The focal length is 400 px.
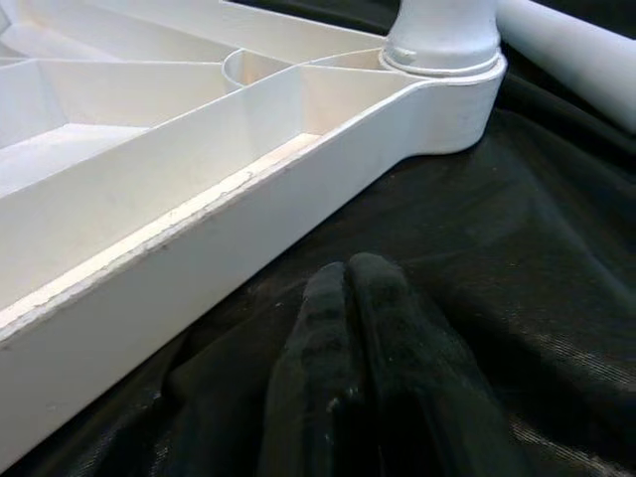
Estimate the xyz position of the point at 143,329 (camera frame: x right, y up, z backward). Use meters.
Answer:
(-0.043, -0.024, -0.100)

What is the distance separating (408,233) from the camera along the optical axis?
0.451ft

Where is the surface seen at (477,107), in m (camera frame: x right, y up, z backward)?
(0.063, 0.050, -0.159)

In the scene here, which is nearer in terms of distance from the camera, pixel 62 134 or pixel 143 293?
pixel 143 293

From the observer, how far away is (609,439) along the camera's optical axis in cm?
8.0

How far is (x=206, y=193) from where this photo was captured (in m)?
0.156

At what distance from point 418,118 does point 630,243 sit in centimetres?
8.3

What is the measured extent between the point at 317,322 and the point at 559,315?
6.6cm

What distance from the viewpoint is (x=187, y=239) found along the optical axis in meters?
0.095

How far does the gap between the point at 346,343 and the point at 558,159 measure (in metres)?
0.150

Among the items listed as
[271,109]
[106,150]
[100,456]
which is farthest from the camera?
[271,109]

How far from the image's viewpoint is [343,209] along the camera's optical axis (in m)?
0.151

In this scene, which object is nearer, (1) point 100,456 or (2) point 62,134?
(1) point 100,456

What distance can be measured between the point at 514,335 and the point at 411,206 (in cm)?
6.9

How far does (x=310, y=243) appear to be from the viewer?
0.137 metres

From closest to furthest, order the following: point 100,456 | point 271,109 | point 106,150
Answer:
point 100,456 < point 106,150 < point 271,109

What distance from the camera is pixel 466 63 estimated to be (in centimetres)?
15.0

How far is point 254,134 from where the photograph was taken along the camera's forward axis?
0.556ft

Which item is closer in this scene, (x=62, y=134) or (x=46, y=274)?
(x=46, y=274)

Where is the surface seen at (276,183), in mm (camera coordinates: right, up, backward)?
(-11, 14, -111)

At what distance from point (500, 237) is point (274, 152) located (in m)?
0.098

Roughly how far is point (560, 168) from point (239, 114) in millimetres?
132

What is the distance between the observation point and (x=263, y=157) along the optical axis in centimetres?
17.4
